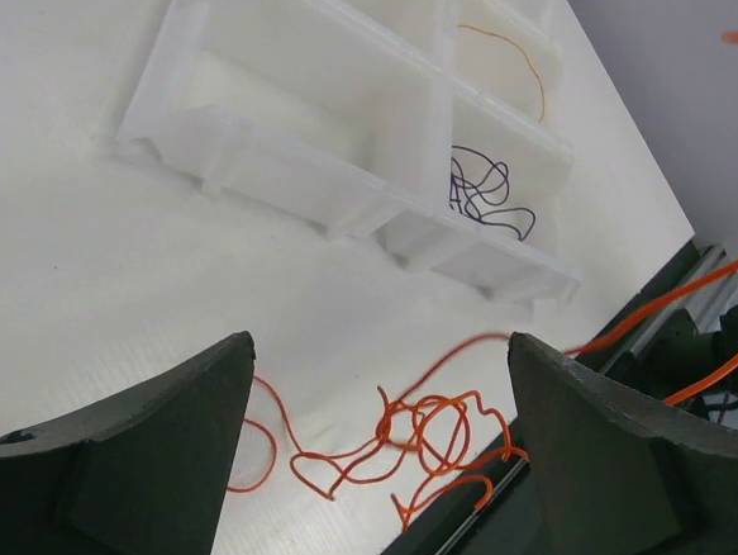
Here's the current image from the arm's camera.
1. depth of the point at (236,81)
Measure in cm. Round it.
36 cm.
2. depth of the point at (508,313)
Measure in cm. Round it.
43 cm.
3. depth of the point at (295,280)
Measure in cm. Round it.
33 cm.
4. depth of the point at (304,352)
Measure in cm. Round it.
32 cm.
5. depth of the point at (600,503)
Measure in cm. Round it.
9 cm.
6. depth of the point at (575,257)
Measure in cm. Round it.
51 cm.
